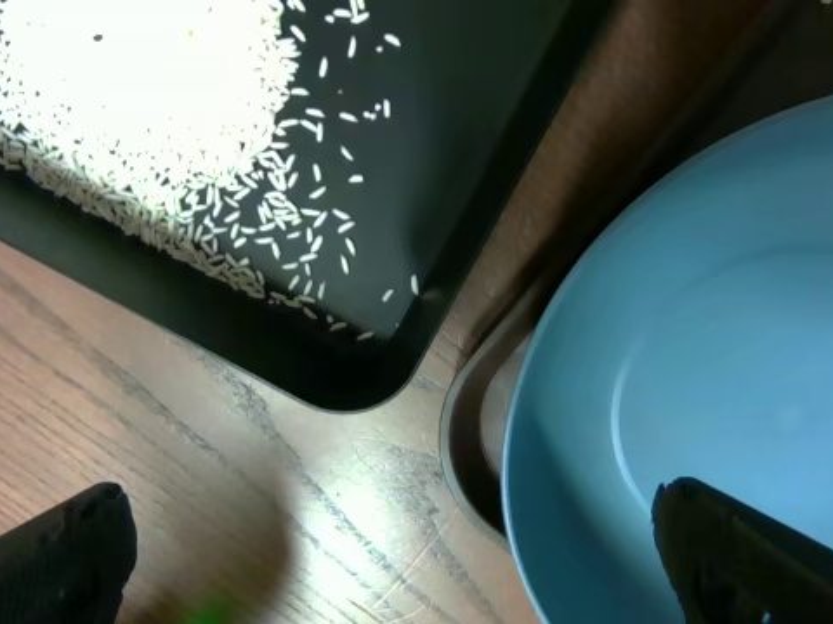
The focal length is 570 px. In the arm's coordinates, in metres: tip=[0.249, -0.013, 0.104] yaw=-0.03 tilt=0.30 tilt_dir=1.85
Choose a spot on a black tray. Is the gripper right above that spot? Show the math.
Black tray: at (476, 77)
Spot straight below the gripper: (410, 379)
Offset right in the picture ≈ 0.018 m
Offset up in the picture ≈ 0.095 m
Picture right, in the arm's axes = (cos(yaw), sin(yaw)) = (cos(-0.03), sin(-0.03)) = (1.000, -0.030)
Picture up, in the arm's axes = (-sin(yaw), cos(yaw)) = (0.030, 1.000)
Move = offset right × picture right + offset up × picture up = 0.018 × (1.000, -0.030) + 0.095 × (0.030, 1.000) = (0.021, 0.094) m
New position = tip + move = (0.249, -0.013) + (0.021, 0.094) = (0.270, 0.081) m
Distance to move = √(0.021² + 0.094²) = 0.096 m
Lined up (within 0.02 m)? 0.096 ≥ 0.02, so no
